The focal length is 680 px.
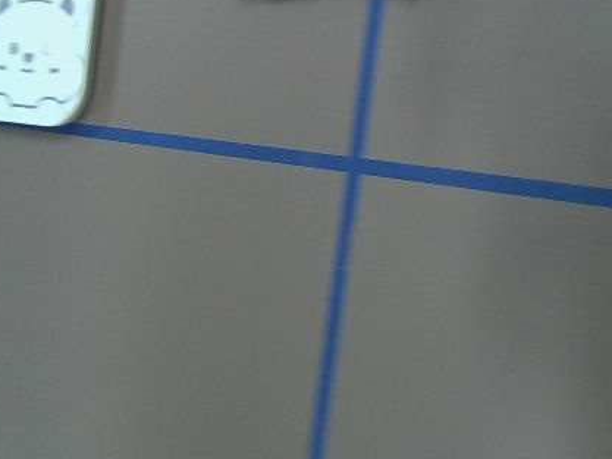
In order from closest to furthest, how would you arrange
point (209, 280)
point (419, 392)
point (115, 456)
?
1. point (419, 392)
2. point (209, 280)
3. point (115, 456)

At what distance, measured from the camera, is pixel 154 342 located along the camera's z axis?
489 millimetres

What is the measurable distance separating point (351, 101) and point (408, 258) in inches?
4.13

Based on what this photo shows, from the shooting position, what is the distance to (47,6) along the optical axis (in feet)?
1.75

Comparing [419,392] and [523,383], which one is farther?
[419,392]

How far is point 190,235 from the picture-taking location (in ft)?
1.56

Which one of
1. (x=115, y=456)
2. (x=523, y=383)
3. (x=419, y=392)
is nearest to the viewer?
(x=523, y=383)

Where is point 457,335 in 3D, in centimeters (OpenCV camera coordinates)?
(8.8, 6.1, 39.4)

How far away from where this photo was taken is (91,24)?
51.3 centimetres

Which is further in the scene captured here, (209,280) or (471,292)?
(209,280)

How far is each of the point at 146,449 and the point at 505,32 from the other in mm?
369

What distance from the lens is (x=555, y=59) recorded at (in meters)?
0.37

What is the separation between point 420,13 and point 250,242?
18.3 cm

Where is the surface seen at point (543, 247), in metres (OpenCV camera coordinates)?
(0.132, 0.010, 0.373)

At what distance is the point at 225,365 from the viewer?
46.3cm

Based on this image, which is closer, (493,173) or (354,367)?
(493,173)

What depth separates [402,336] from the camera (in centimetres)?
40.8

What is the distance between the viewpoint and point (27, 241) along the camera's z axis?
1.785ft

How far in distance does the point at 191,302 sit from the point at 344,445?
14.1 cm

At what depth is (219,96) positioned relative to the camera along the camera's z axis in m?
0.47

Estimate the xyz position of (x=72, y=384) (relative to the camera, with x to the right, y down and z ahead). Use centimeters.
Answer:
(-17.5, 11.7, 52.2)

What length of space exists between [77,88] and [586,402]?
411 mm

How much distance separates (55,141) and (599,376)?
1.373 ft
